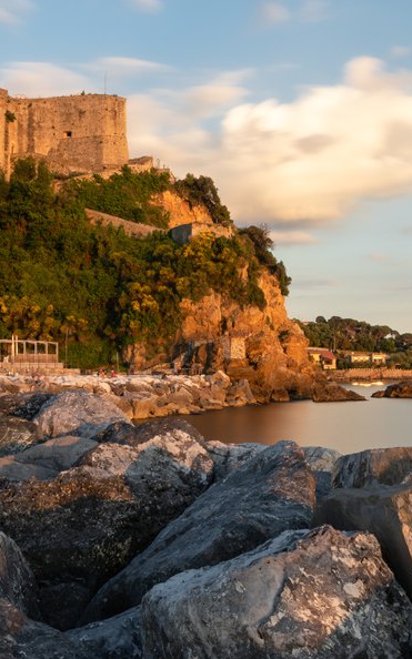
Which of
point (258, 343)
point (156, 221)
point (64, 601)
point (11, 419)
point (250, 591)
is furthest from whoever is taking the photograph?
point (156, 221)

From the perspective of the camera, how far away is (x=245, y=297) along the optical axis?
173 feet

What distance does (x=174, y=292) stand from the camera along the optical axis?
164 feet

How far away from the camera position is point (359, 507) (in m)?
4.24

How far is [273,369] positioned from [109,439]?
4229cm

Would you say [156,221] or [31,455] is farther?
[156,221]

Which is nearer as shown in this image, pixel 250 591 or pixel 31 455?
pixel 250 591

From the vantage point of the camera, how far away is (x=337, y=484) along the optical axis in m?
5.75

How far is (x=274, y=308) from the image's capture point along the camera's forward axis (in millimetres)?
56016

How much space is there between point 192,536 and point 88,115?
57.0 metres

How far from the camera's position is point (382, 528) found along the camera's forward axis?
4.08m

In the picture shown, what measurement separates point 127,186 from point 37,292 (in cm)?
1230

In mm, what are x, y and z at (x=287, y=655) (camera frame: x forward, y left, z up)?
(3495, -328, -1323)

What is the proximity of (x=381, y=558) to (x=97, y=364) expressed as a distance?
1846 inches

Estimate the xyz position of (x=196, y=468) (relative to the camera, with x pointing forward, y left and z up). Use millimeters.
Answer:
(7072, 85, -1159)

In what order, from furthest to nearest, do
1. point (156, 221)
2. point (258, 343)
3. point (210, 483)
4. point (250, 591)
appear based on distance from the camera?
point (156, 221) > point (258, 343) > point (210, 483) > point (250, 591)

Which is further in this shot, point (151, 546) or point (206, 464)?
point (206, 464)

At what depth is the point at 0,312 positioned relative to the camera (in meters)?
49.9

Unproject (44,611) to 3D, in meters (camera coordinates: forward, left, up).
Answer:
(5.61, 1.06, -1.86)

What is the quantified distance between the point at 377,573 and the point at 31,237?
176 feet

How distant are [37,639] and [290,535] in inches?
50.2

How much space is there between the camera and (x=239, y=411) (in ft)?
129

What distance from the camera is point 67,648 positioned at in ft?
12.7
